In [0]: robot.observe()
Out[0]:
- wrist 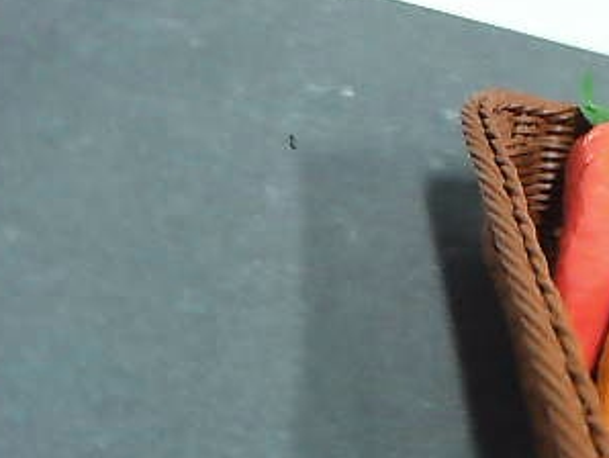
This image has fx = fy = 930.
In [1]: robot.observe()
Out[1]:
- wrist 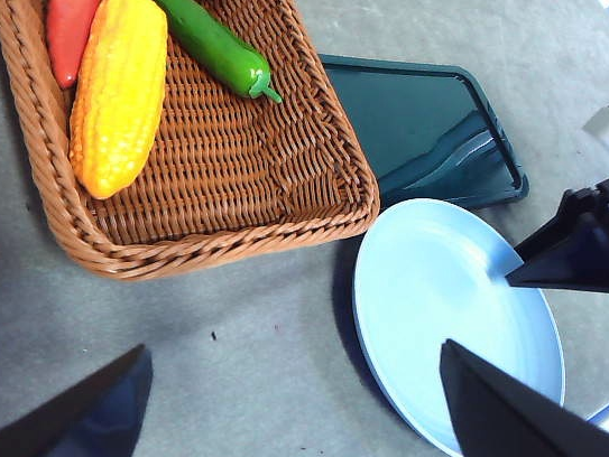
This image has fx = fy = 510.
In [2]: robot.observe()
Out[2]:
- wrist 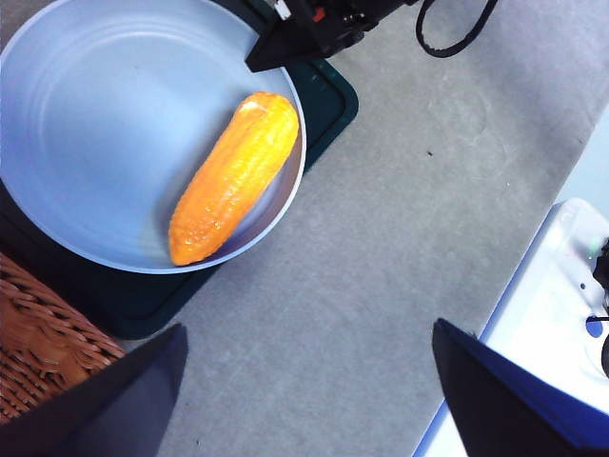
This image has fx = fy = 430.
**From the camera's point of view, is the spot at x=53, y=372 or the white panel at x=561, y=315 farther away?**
Between the white panel at x=561, y=315 and the spot at x=53, y=372, the object deeper in the scene is the white panel at x=561, y=315.

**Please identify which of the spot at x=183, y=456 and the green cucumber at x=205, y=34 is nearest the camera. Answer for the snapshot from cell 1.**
Comparing the spot at x=183, y=456 and the green cucumber at x=205, y=34, the smaller distance from the camera belongs to the spot at x=183, y=456.

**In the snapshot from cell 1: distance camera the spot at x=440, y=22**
The distance between the lens and the spot at x=440, y=22 is 0.612 m.

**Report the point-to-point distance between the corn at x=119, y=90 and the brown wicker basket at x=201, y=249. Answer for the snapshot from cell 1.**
The segment joining the corn at x=119, y=90 and the brown wicker basket at x=201, y=249 has a length of 0.101 m.

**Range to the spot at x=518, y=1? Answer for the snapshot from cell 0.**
The scene depth at the spot at x=518, y=1 is 0.719 m.

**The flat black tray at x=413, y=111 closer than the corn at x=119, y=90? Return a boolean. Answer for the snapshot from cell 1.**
False

